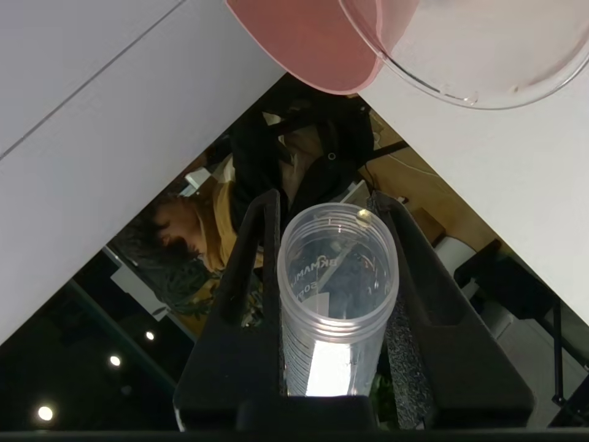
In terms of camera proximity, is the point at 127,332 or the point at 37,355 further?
the point at 127,332

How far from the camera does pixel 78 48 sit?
33.8 centimetres

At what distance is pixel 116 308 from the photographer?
3271 mm

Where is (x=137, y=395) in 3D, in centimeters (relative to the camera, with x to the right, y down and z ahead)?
(-136.1, 151.2, 341.8)

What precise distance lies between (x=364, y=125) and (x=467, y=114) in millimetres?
996

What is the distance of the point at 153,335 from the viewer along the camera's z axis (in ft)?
11.344

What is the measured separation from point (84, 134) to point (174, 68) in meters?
0.132

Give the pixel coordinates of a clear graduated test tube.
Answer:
[335,295]

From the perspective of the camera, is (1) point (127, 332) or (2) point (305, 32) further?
(1) point (127, 332)

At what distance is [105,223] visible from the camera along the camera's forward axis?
66.0 centimetres

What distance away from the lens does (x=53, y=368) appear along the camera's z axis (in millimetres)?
3053

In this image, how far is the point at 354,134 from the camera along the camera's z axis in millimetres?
1232

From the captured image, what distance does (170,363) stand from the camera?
11.635 ft

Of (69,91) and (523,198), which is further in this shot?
(69,91)

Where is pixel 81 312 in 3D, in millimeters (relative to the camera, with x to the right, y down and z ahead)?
(-1695, 730, 3136)

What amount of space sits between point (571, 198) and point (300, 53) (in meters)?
0.216

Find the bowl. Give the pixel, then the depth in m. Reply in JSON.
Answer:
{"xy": [304, 49], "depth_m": 0.267}

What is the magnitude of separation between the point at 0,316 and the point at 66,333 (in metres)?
2.910

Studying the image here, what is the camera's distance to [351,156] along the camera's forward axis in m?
1.236
